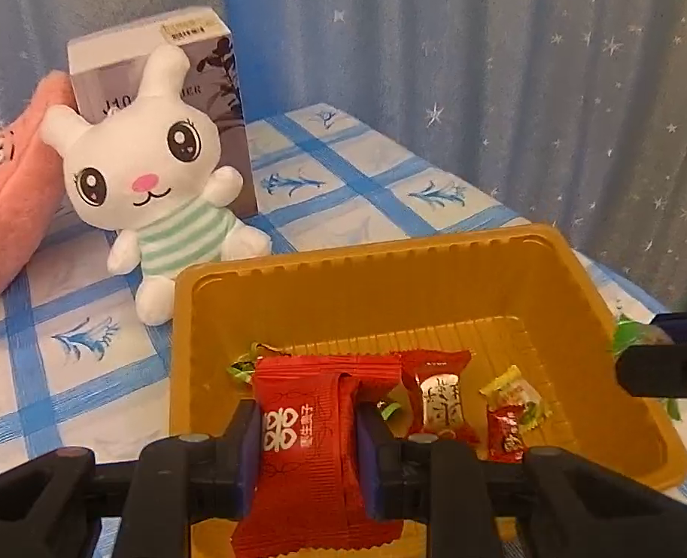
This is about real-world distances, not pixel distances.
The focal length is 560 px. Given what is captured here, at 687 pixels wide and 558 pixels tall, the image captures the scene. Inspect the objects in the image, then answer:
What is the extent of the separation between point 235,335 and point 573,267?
0.238 metres

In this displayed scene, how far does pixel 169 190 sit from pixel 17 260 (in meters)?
0.175

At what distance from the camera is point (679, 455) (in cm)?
25.6

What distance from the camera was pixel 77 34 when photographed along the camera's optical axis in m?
0.517

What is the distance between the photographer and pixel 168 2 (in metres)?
0.543

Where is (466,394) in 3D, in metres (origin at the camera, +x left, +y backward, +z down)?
(-0.084, -0.368, 0.078)

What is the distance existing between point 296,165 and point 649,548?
570mm

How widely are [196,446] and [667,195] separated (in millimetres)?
1255

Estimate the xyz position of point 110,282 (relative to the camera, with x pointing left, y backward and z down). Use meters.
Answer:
(0.204, -0.462, 0.003)

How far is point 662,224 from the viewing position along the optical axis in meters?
1.133

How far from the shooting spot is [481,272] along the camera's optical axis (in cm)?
39.6

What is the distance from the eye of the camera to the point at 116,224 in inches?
15.49

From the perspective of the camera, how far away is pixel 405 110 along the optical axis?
75.7 cm

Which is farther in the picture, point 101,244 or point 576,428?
point 101,244

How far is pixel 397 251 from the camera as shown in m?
0.377

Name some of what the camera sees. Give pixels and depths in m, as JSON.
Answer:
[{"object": "red snack packet", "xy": [311, 447], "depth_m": 0.137}, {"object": "gold tray", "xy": [402, 260], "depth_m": 0.379}]

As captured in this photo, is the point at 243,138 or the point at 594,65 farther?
the point at 594,65

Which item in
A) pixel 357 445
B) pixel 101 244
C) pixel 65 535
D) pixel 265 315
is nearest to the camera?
pixel 65 535
